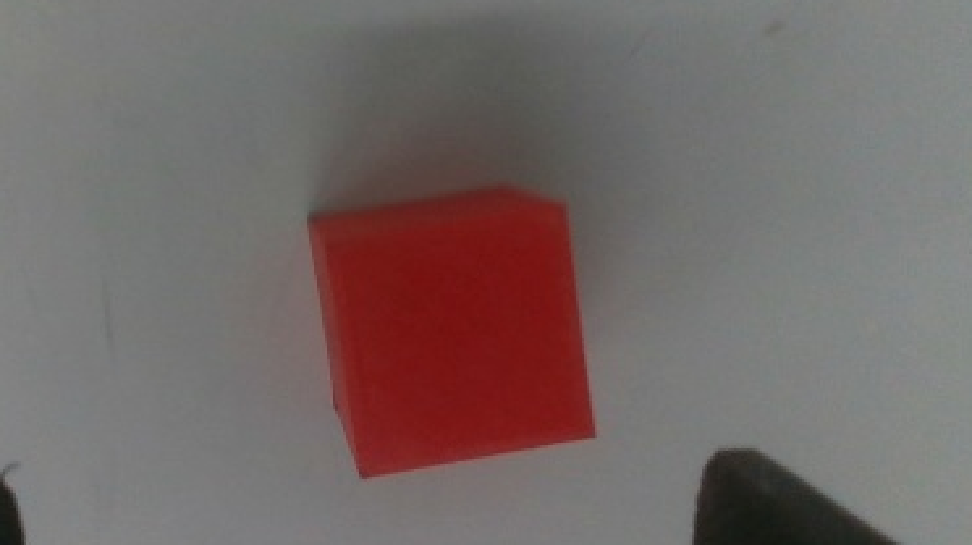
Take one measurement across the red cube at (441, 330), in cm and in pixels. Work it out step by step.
Real size ≈ 5.0 cm
Edges: (328, 347), (579, 310)
Apparent size = √((579 - 328)² + (347 - 310)²) = 254 px
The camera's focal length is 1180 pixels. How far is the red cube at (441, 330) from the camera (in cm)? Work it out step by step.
Depth = focal length · real size / apparent size = 1180 · 5.0 / 254 = 23.2 cm
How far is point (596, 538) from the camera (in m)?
0.29
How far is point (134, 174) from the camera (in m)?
0.27
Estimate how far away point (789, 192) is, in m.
0.28
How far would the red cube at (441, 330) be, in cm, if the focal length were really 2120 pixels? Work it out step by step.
Depth = focal length · real size / apparent size = 2120 · 5.0 / 254 = 41.7 cm
